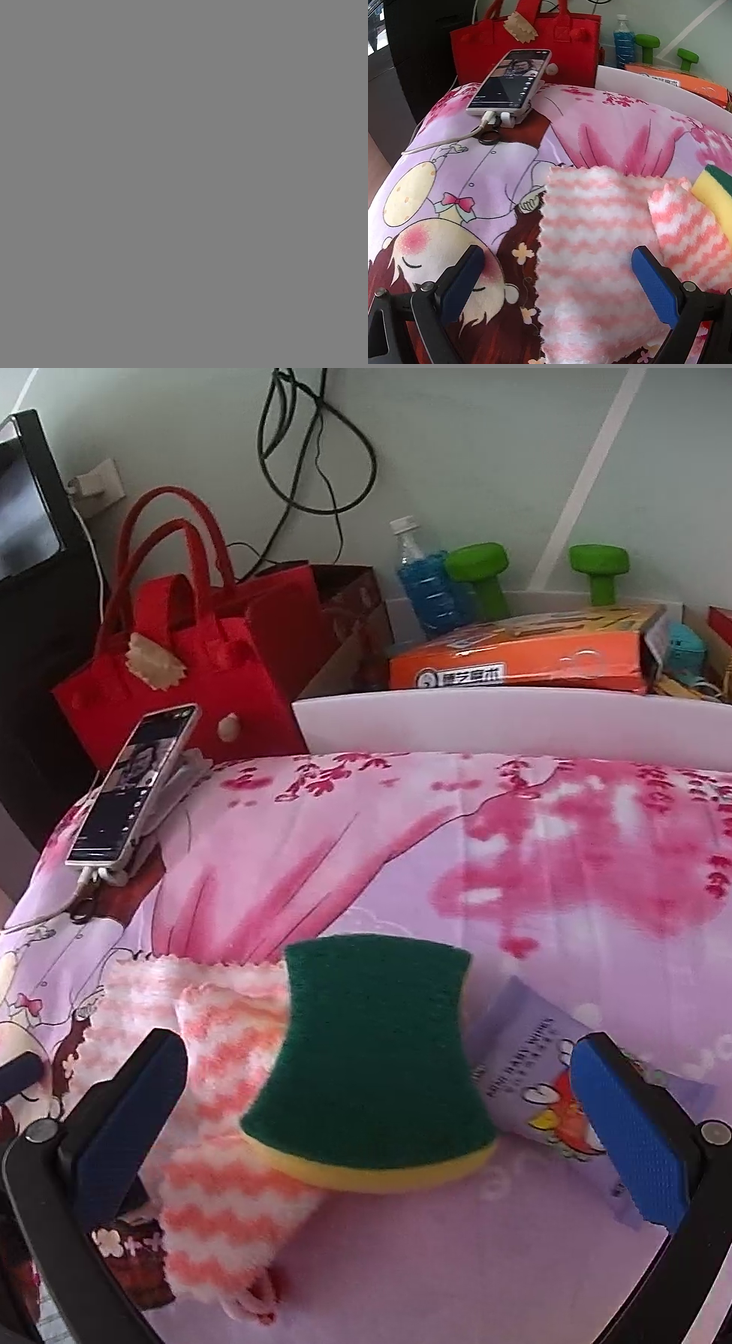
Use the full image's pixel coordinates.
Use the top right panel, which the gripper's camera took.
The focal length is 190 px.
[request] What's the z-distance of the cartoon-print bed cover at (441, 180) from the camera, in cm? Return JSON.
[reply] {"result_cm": 13.4}
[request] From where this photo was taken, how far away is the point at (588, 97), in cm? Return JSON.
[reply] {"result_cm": 25.3}
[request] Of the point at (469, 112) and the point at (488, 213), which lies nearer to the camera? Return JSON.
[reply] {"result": "point at (488, 213)"}
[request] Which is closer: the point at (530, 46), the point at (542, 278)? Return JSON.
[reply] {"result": "point at (542, 278)"}
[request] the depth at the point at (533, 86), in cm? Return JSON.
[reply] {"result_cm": 21.0}
